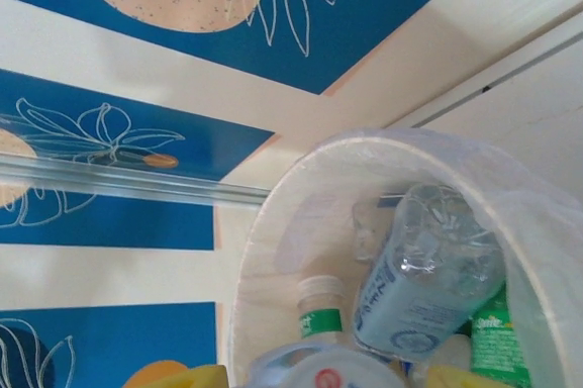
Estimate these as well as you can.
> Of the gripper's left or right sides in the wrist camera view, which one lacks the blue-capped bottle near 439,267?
Left
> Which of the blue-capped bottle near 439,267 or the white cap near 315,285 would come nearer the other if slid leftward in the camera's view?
The blue-capped bottle
